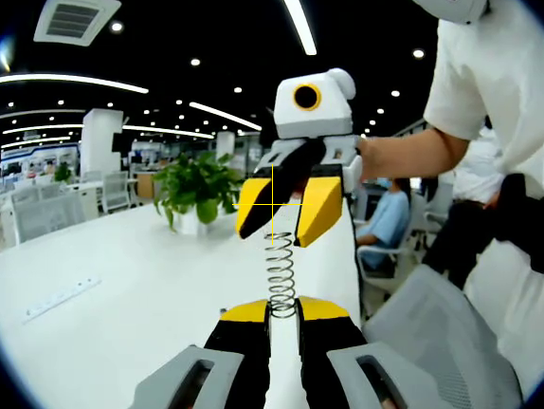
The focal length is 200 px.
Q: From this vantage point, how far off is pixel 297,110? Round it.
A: ~18 centimeters
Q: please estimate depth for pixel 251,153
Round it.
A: ~549 centimeters
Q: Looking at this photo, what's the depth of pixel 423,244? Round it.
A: ~189 centimeters
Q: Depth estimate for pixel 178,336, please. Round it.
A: ~26 centimeters
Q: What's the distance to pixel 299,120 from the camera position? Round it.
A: ~19 centimeters
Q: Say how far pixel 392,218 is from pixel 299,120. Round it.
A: ~107 centimeters
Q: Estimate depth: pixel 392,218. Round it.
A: ~101 centimeters
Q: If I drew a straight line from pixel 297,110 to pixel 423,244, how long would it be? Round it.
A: ~254 centimeters
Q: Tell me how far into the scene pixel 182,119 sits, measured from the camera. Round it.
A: ~524 centimeters
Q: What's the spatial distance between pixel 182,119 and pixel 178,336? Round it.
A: ~625 centimeters
